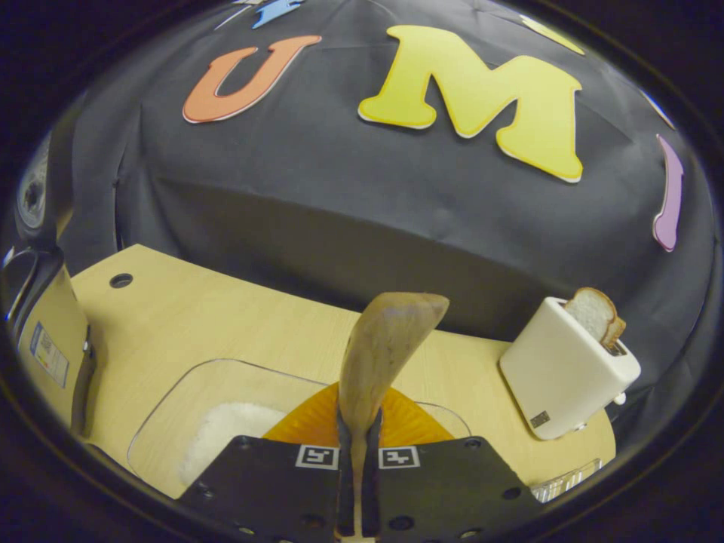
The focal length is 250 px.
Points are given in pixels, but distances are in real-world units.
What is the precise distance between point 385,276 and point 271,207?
236 millimetres

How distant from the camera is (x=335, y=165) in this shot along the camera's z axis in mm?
350

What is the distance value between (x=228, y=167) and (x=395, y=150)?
1.022ft

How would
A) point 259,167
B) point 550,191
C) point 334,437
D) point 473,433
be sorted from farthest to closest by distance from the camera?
point 259,167 → point 550,191 → point 473,433 → point 334,437

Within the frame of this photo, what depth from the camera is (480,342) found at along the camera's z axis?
16.29 inches

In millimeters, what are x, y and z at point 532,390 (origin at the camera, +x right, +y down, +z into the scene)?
(240, 178, 246)

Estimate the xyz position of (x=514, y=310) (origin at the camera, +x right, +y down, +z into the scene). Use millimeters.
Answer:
(269, 70, 373)

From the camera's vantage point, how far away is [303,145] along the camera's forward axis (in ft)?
1.152

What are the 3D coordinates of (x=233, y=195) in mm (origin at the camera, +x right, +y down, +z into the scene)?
(-239, -169, 407)

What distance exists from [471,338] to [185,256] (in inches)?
27.40

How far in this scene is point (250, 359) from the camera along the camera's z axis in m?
0.262

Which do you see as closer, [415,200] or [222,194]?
[415,200]

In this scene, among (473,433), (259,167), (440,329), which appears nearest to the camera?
(473,433)

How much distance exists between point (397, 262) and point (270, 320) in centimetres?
22.1

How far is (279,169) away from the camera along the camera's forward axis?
37.1 cm

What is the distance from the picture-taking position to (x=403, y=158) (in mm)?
322

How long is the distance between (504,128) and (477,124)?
0.043m

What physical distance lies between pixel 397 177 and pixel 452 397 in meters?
0.349

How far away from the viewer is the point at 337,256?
0.408 metres

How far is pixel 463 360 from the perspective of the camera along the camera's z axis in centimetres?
35.4

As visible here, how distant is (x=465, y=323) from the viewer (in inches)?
16.46

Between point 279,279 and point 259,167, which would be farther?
point 279,279
